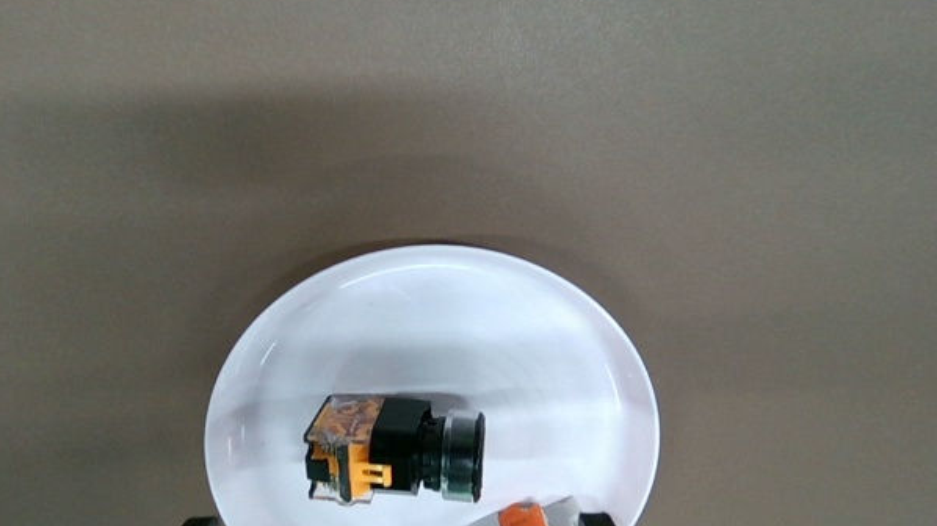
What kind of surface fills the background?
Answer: It is a plain, smooth, brownish surface.
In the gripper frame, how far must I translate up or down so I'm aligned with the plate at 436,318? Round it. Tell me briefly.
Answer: Moving 4 centimeters up aligns it.
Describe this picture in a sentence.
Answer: A white plate on a plain brownish surface holds a black and orange part with a clear section, and another item with some orange on it is partly cut off at the bottom edge.
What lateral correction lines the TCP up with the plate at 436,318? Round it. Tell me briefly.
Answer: Best guess: 1 centimeter right.
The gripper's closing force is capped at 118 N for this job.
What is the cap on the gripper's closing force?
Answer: 118 N
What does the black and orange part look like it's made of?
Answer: It looks like it's made mostly of plastic.
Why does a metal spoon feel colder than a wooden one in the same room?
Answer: Metal conducts heat away from your hand faster than wood does.
